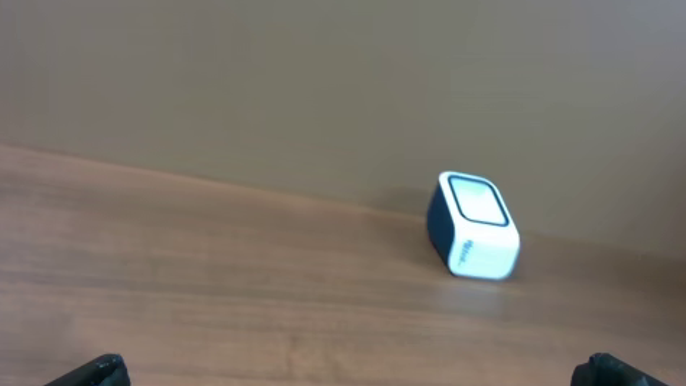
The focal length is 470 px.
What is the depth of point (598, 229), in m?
0.77
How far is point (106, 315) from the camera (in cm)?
35.7
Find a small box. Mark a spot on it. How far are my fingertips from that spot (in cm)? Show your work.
Where the fingertips would meet: at (354, 379), depth: about 9.5 cm
Small box: at (468, 220), depth: about 55.2 cm
Ahead = object depth - fingertip depth = 55.2 - 9.5 = 45.7 cm
Right of the fingertips: about 13.0 cm
Down from the fingertips: about -2.5 cm
Total distance = sqrt(ahead^2 + right^2 + down^2) = sqrt(45.7^2 + 13.0^2 + (-2.5)^2) = 47.6 cm
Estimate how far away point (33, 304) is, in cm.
34.8
